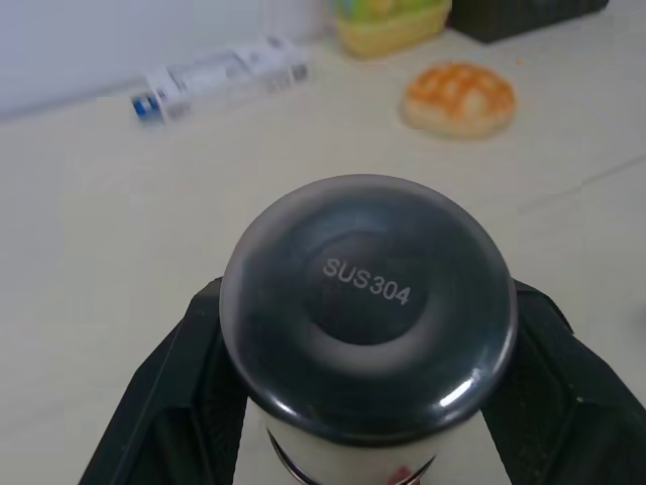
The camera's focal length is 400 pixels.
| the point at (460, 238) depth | 6.8 cm |
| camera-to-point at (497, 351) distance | 6.1 cm |
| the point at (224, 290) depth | 6.8 cm |
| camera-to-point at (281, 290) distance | 6.5 cm |
